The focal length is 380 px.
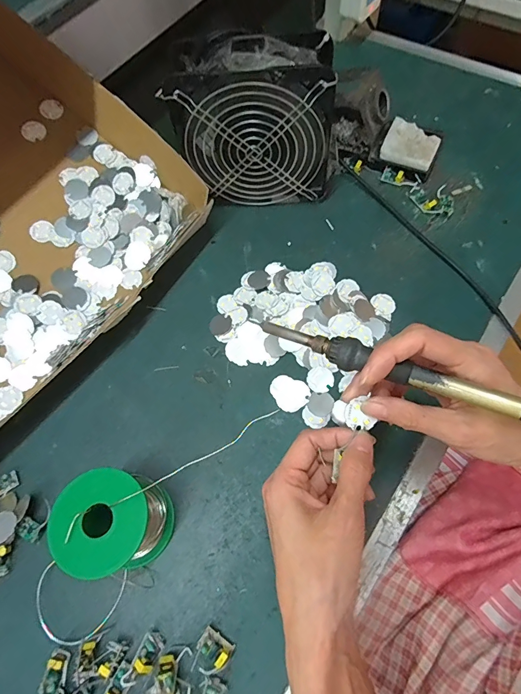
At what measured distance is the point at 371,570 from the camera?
11.85 inches

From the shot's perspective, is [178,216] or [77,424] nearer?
[77,424]

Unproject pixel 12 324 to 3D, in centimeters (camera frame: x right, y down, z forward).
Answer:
(-24.9, -2.2, 38.4)

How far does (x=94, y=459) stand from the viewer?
1.145 feet

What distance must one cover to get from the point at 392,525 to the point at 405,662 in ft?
0.520

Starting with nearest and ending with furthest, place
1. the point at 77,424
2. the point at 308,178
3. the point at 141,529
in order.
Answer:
the point at 141,529 → the point at 77,424 → the point at 308,178

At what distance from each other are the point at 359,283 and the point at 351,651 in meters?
0.305

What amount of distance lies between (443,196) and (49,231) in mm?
435

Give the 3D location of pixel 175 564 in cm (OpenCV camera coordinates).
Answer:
(-6.9, 17.9, 31.4)

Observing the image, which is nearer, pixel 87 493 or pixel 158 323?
pixel 87 493

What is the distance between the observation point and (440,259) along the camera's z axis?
0.406 m

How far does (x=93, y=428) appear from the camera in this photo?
0.362 m

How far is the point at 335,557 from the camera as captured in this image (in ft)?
0.704

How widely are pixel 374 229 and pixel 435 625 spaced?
1.291 feet

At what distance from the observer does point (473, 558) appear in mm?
373

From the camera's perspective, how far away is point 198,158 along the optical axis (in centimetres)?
39.3

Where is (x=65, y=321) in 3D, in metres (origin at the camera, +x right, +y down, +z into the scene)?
(-0.200, -0.026, 0.393)

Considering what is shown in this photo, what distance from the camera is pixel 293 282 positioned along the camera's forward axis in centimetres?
40.0

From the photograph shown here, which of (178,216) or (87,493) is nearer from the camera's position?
(87,493)

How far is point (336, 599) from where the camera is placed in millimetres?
209

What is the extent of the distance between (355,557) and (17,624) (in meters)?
0.280

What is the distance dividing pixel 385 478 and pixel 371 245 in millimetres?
241

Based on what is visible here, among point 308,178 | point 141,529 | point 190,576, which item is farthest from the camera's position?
point 308,178
